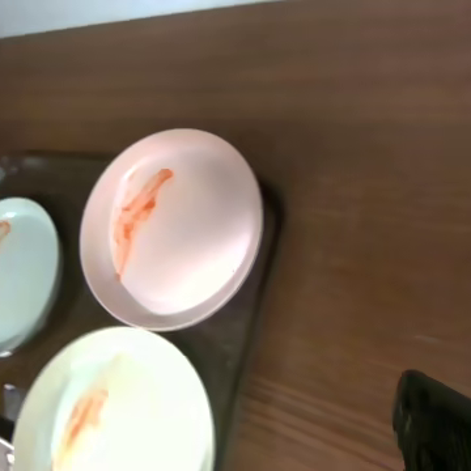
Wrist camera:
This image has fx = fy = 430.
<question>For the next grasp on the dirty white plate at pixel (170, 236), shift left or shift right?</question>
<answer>left</answer>
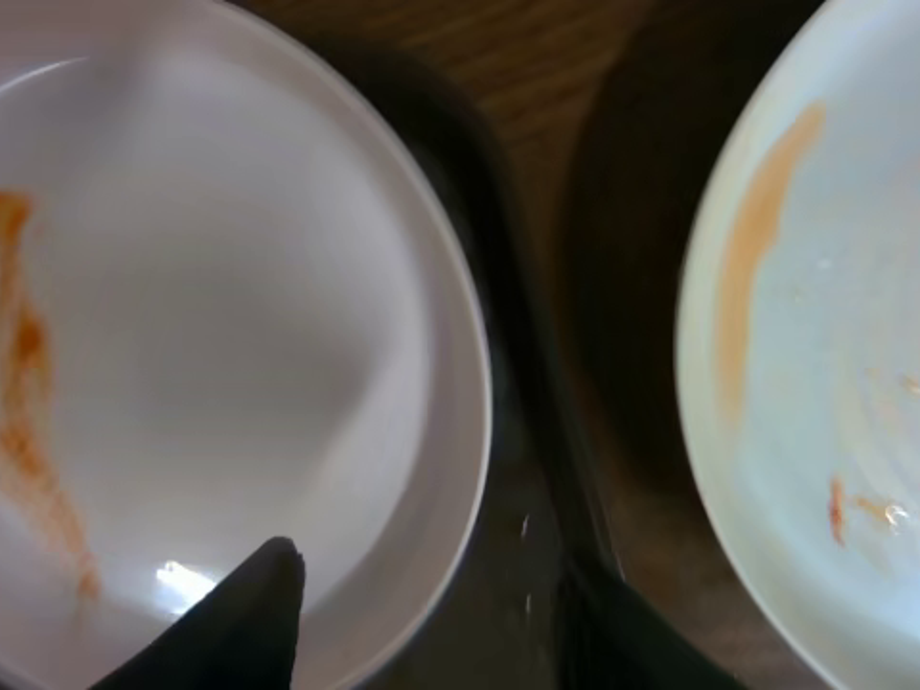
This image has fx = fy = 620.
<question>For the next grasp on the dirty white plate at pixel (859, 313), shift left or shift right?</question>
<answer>right</answer>
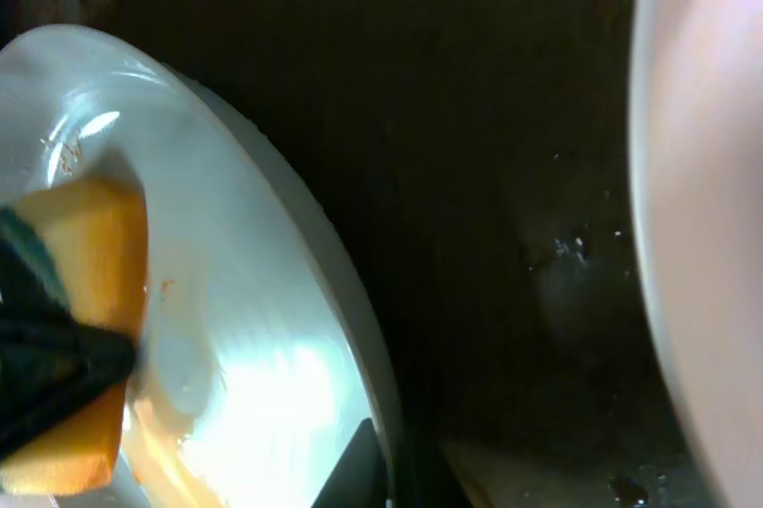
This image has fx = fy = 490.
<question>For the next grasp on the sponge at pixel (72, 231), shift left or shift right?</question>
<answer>left</answer>
